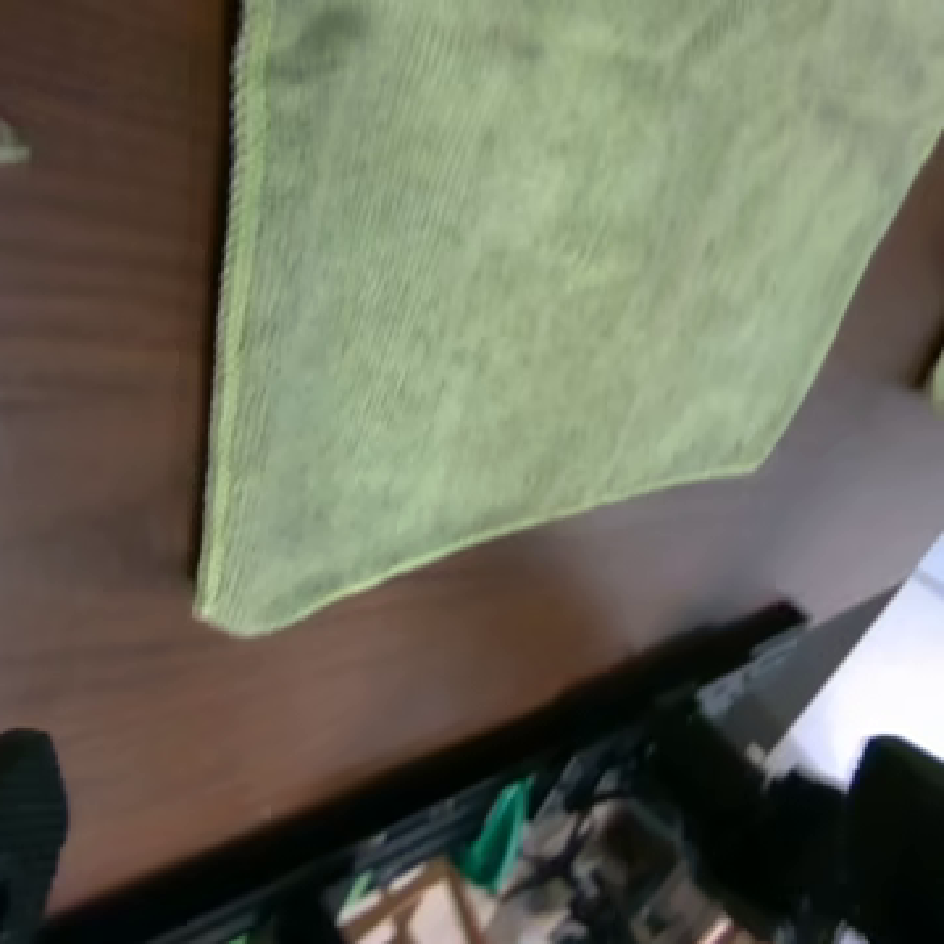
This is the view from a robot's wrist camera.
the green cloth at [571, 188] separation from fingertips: 6.8 inches
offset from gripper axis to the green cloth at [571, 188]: right: 1.3 inches and up: 1.6 inches
